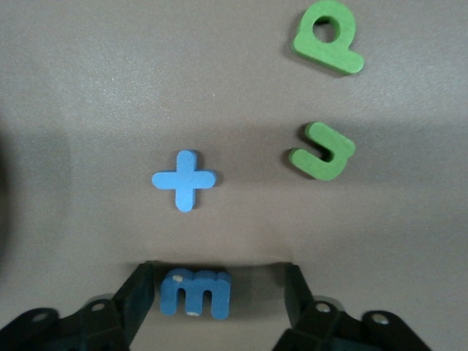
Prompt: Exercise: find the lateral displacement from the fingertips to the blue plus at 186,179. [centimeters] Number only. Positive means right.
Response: -1.3

